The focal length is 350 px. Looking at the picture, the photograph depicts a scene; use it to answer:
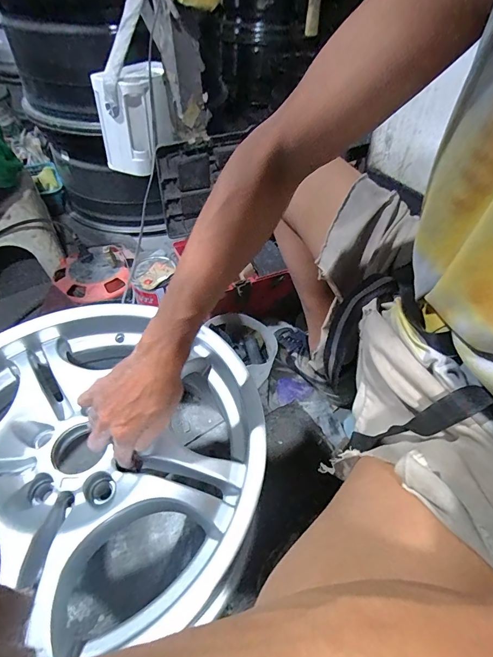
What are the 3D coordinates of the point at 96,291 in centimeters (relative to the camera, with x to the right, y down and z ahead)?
(-32.7, -8.0, 76.3)

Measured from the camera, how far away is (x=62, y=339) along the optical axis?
559 millimetres

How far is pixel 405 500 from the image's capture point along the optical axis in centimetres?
26.1

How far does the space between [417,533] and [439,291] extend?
0.634ft

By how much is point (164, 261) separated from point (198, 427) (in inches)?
14.32

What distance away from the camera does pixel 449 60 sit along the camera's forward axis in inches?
9.24

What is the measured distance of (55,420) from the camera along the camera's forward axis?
0.471 metres

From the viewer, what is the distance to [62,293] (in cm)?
77.8

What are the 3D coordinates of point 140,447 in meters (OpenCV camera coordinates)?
(-0.121, 0.136, 0.396)

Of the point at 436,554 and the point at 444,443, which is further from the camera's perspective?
the point at 444,443

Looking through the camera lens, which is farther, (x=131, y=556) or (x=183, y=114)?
(x=183, y=114)

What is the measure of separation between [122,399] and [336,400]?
17.94 inches

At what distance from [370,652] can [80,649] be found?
347 millimetres

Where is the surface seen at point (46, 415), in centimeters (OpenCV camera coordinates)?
(-27.0, 11.9, 47.2)

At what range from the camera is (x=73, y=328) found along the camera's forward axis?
1.862 ft

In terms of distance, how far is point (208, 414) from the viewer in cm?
67.5

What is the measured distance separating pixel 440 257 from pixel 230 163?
0.216 metres

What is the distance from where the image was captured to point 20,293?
0.840m

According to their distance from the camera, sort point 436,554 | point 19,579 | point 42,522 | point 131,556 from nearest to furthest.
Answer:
point 436,554 < point 19,579 < point 42,522 < point 131,556

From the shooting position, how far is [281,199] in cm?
36.2

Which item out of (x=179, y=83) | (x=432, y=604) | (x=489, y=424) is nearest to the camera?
(x=432, y=604)

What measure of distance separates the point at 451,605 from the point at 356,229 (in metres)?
0.432

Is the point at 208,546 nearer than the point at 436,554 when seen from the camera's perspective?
No
